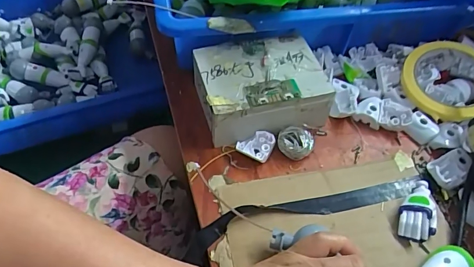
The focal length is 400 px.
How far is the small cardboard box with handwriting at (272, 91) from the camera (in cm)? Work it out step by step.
Edges: (200, 101), (326, 75)
Actual size ≈ 13.2 cm
Size in the image = √((326 - 200)² + (101 - 75)²) = 129 px
Distance = focal length · actual size / size in the image = 400 · 13.2 / 129 = 40.9 cm
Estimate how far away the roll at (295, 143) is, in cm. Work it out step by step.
Edges: (276, 142), (314, 142)
Actual size ≈ 3.7 cm
Size in the image = 314 - 276 = 38 px
Distance = focal length · actual size / size in the image = 400 · 3.7 / 38 = 38.9 cm
